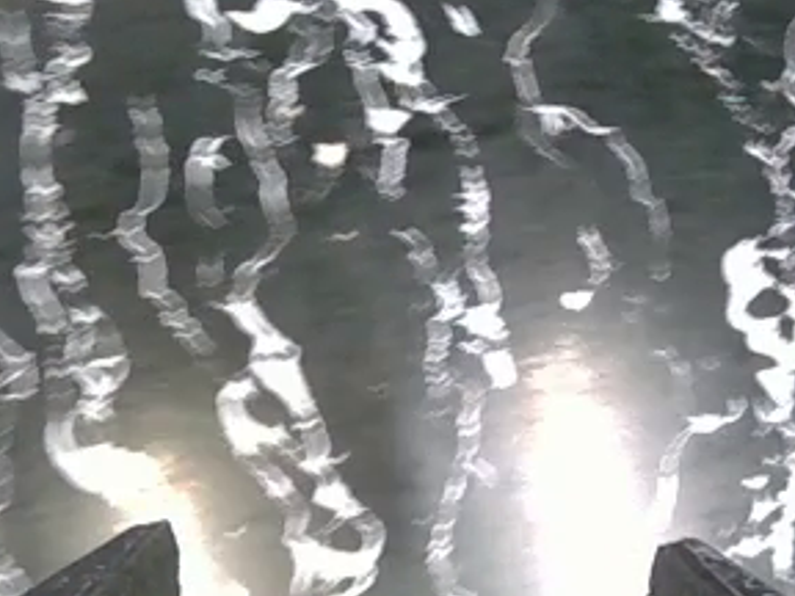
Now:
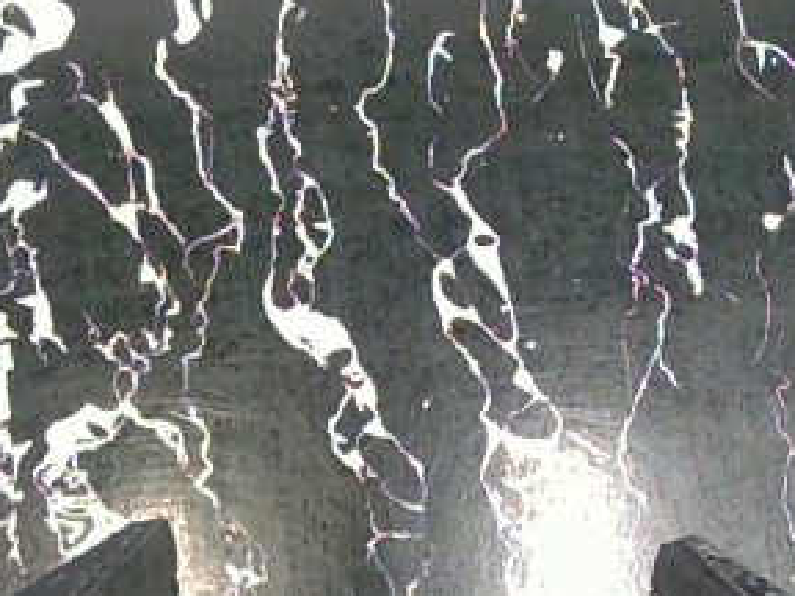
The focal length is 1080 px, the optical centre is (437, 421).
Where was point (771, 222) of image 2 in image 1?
[577, 300]
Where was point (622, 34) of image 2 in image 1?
[404, 116]
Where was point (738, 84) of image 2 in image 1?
[528, 155]
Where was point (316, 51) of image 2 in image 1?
[85, 174]
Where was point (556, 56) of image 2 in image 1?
[330, 149]
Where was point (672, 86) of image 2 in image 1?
[453, 167]
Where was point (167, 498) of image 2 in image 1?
out of view
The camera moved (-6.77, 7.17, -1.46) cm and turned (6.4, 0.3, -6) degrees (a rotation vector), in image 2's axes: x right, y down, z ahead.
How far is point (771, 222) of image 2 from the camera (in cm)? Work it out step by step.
Same point in image 1: (577, 300)
Lens distortion: small
Corrected for the turn = (577, 300) rotated by (-6.4, -0.3, 6) degrees = (576, 436)
Parallax in y = 436 - 222 = 214 px
Pixels from centre = 436 - 421 = 15 px
Depth = (focal length · move down - pixels from centre · move ahead) / parallax = (1080 · 7.17 - 15 · (-1.46)) / 214 = (7743.6 - (-21.9)) / 214 = 7765.5 / 214 = 36.3 cm
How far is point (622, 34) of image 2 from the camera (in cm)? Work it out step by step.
Same point in image 1: (404, 116)
Lens distortion: small
Corrected for the turn = (404, 116) rotated by (-6.4, -0.3, 6) degrees = (424, 241)
Parallax in y = 241 - 34 = 207 px
Pixels from centre = 241 - 421 = -180 px
Depth = (focal length · move down - pixels from centre · move ahead) / parallax = (1080 · 7.17 - (-180) · (-1.46)) / 207 = (7743.6 - 262.8) / 207 = 7480.8 / 207 = 36.1 cm
